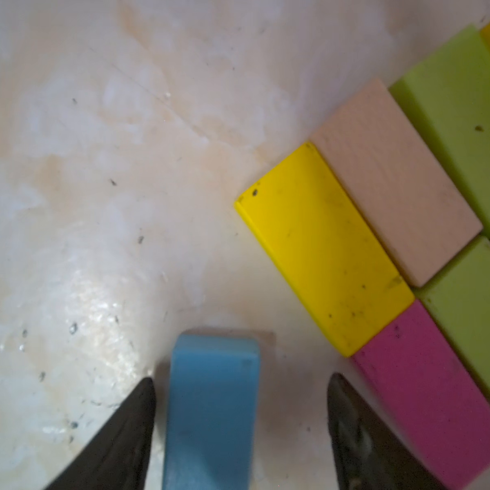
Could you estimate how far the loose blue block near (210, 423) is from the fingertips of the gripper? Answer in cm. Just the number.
1.3
